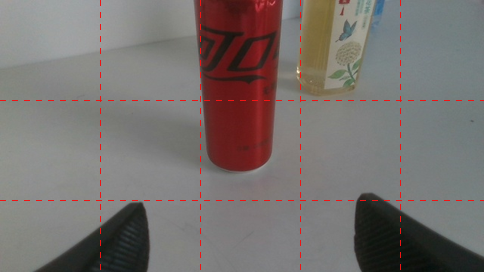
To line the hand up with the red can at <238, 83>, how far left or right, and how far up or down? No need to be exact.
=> Left 0 inches, up 1 inch.
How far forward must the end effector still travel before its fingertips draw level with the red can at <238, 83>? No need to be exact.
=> Around 5 inches.
